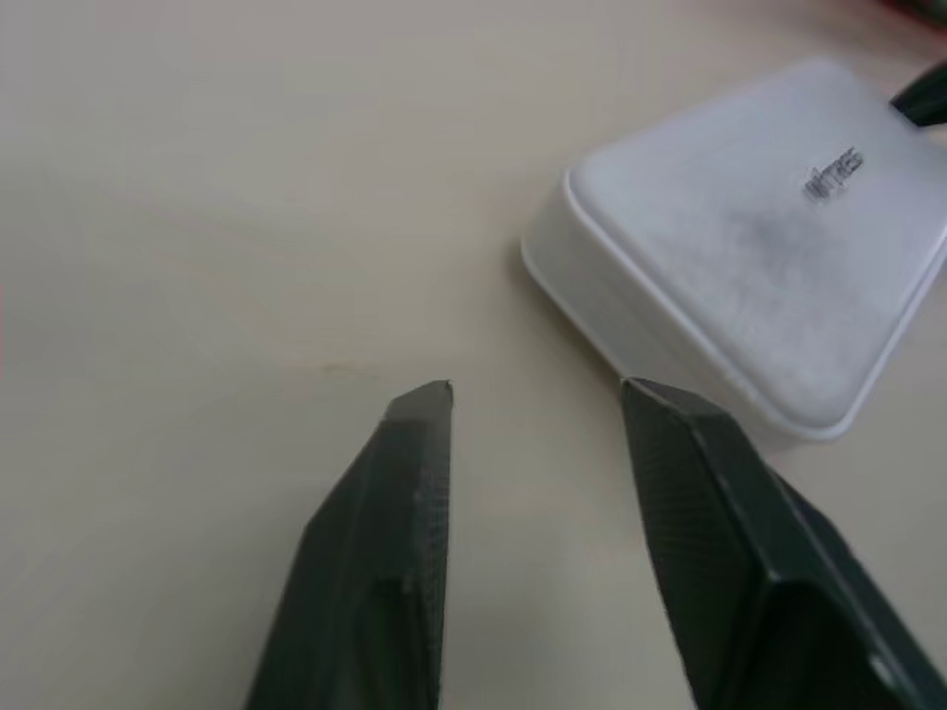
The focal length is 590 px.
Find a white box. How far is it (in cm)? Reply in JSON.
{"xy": [745, 252], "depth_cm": 13.9}
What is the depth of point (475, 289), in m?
0.154
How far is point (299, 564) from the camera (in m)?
0.063
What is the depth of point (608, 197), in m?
0.132
